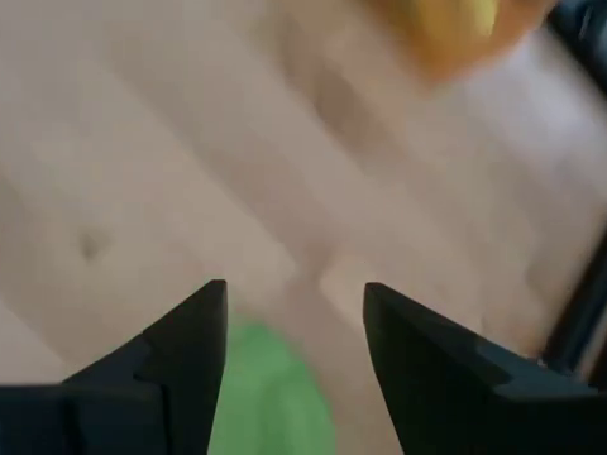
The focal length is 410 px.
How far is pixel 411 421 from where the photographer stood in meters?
0.09

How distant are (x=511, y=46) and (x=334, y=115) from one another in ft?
0.46

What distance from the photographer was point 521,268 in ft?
1.24

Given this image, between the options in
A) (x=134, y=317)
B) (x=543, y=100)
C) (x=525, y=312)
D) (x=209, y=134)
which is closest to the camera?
(x=134, y=317)

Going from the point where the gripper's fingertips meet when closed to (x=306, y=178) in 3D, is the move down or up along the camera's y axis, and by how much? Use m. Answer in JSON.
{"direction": "up", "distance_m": 0.054}

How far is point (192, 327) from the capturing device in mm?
73

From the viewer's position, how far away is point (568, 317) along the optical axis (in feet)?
1.26

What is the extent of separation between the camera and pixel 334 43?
338 millimetres

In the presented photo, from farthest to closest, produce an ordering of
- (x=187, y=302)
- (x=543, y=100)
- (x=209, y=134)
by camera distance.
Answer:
1. (x=543, y=100)
2. (x=209, y=134)
3. (x=187, y=302)

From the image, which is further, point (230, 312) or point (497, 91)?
point (497, 91)

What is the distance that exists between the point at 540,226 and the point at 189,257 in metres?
0.32

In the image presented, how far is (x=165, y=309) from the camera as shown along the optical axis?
0.817ft

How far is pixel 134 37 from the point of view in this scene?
27.0cm

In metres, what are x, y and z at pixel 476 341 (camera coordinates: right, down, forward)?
(0.029, 0.019, 0.072)

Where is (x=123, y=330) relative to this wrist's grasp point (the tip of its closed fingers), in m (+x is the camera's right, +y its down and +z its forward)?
(-0.108, 0.043, 0.127)

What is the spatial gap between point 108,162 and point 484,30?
0.960 ft

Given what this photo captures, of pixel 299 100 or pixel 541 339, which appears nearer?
pixel 299 100

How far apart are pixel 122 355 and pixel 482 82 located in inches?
16.49

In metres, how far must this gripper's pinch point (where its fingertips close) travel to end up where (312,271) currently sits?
0.19

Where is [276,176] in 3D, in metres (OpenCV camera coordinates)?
(-0.020, -0.037, 0.296)

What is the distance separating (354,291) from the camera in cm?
30.7

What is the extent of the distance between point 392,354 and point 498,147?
1.161 ft

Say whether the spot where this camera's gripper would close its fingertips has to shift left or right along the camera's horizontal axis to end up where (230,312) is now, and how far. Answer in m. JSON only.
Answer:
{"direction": "left", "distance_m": 0.048}

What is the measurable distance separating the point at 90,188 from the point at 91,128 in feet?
0.13

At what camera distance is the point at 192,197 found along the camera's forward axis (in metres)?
0.27

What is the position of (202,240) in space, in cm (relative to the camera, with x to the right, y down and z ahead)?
(-6.6, 0.9, 26.6)

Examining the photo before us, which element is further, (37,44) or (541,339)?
(541,339)
